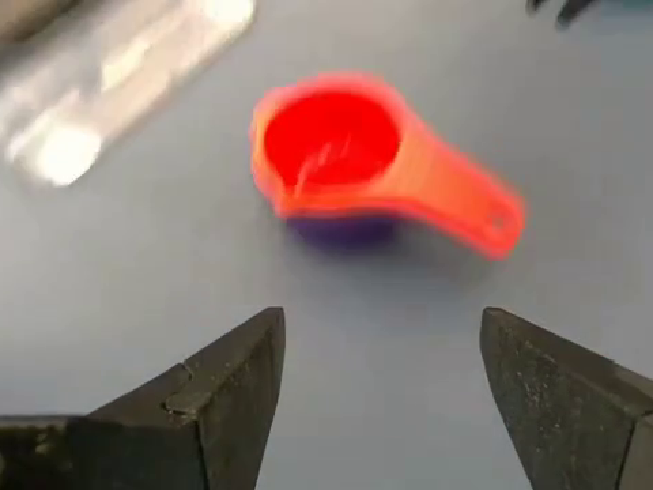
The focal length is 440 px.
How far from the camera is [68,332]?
0.253m

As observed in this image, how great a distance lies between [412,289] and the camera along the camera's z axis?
238 millimetres

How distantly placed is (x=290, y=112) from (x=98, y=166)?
0.528 ft

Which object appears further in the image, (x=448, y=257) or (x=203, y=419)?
(x=448, y=257)

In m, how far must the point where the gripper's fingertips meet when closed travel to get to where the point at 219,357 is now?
0.046

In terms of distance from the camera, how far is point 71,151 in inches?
12.53

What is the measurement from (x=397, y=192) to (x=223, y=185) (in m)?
0.136

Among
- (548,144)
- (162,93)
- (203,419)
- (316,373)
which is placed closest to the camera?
(203,419)

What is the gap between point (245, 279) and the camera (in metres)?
0.254

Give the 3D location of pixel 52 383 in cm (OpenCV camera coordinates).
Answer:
(-14.7, 7.4, 24.0)

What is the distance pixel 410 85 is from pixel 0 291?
0.977 feet

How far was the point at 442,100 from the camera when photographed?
30.5cm

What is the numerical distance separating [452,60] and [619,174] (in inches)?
5.64

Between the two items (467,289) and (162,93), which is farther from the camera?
(162,93)

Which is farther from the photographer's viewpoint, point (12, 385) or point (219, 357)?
point (12, 385)

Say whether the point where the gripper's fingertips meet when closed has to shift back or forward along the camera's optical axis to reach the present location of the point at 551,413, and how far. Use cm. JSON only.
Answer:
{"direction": "back", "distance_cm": 3.5}

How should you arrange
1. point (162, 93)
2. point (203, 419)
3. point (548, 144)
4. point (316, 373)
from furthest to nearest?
point (162, 93) → point (548, 144) → point (316, 373) → point (203, 419)

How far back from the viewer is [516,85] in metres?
0.308

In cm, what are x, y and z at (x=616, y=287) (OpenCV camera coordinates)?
(15.3, 2.3, 22.4)

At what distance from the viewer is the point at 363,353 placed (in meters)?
0.225

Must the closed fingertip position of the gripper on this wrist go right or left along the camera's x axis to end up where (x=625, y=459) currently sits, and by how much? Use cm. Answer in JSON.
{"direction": "right", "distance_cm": 2.6}

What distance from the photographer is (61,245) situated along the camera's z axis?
0.282 meters

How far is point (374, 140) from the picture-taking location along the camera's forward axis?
0.226m

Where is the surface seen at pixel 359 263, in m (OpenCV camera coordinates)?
(0.019, 0.010, 0.250)

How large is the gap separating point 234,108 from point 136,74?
0.307 ft

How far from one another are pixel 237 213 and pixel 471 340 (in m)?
0.156

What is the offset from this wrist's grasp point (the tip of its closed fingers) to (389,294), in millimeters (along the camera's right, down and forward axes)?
(20, 7, 129)
